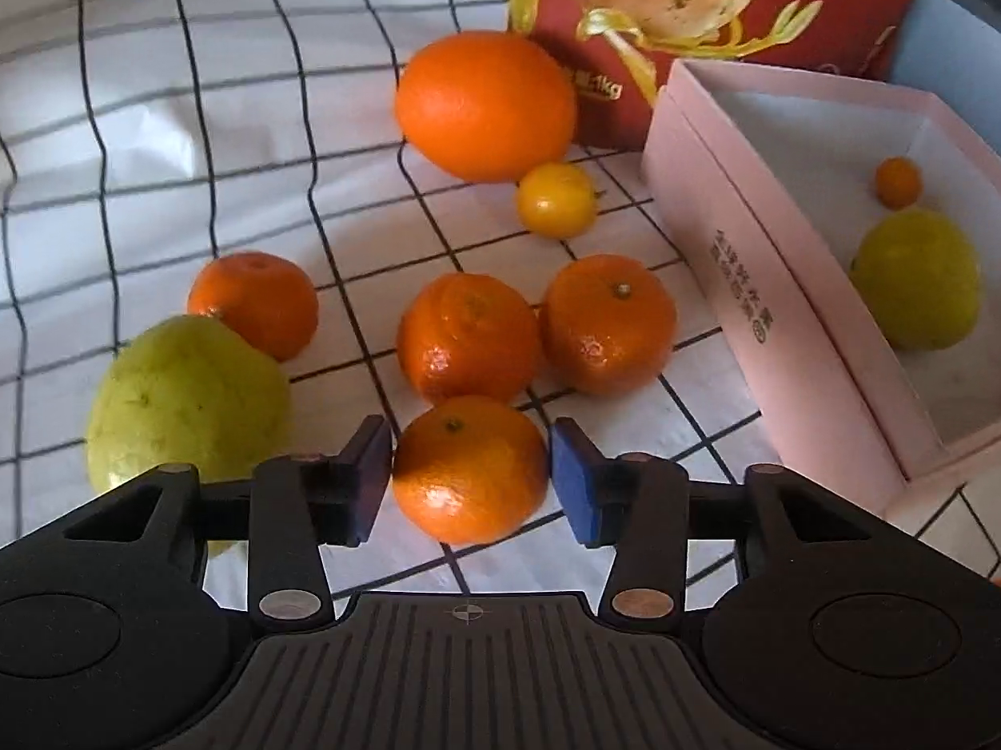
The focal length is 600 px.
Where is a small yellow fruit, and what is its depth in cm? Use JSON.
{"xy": [554, 197], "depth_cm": 23.4}
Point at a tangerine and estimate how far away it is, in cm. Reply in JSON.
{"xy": [484, 100], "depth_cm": 23.2}
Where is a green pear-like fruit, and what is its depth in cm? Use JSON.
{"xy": [190, 392], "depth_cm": 13.2}
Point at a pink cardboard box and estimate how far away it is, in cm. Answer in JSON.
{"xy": [759, 164], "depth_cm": 18.6}
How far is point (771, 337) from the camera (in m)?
0.185
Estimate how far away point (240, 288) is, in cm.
18.0
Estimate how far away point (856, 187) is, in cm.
29.0
